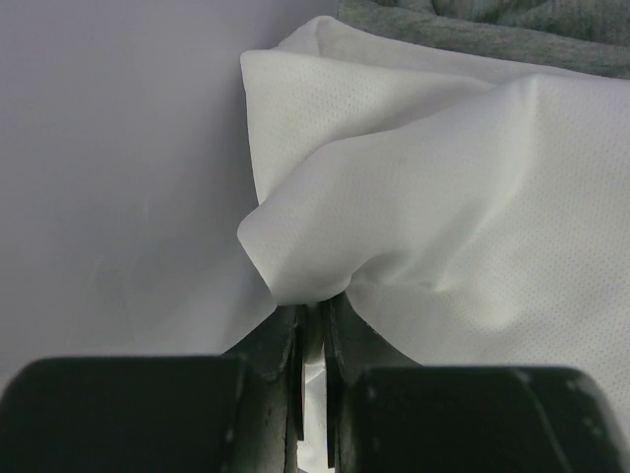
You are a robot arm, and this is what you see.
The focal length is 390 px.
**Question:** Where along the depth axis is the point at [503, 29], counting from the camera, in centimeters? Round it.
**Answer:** approximately 14 cm

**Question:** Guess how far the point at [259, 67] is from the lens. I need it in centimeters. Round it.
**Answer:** approximately 12 cm

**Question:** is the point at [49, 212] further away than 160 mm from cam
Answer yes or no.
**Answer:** no

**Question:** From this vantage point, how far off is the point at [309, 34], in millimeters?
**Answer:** approximately 131 mm

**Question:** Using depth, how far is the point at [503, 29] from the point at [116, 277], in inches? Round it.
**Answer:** approximately 6 in

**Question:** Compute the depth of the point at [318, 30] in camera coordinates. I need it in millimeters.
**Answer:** approximately 134 mm

